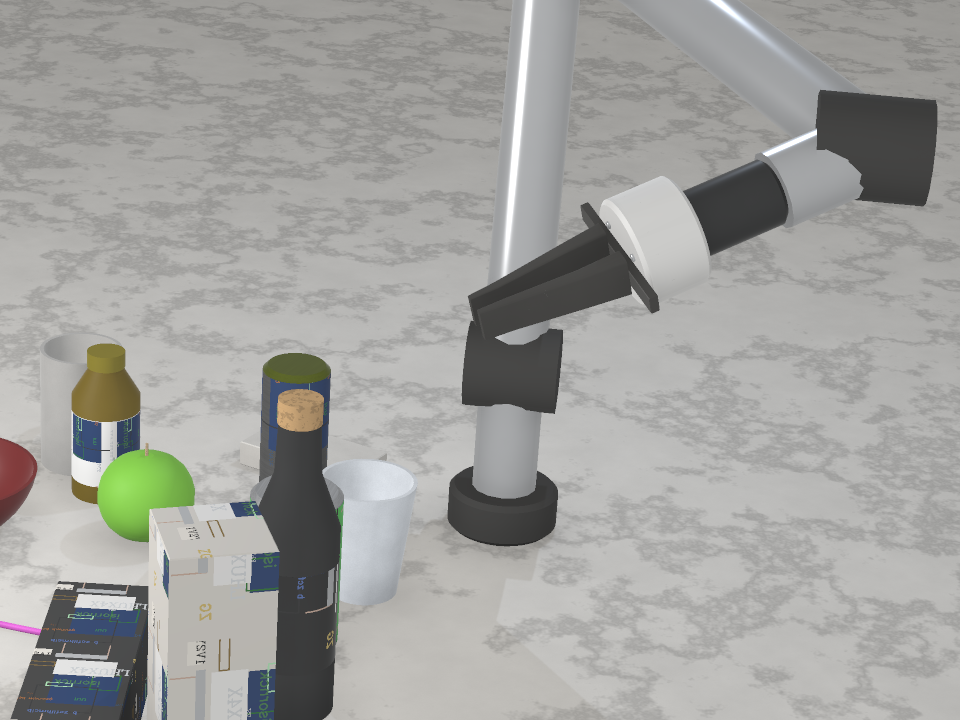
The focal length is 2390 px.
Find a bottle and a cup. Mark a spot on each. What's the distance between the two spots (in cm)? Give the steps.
Bottle: at (102, 418), depth ≈ 188.3 cm
Cup: at (372, 526), depth ≈ 175.3 cm
Difference across the image ≈ 23.1 cm
Depth difference = 188.3 - 175.3 = 13.0 cm
Total distance = √(difference across the image² + depth difference²) = √(23.1² + 13.0²) = 26.5 cm
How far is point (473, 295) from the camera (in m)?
1.455
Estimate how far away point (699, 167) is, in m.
2.812
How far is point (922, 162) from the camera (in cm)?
147.2
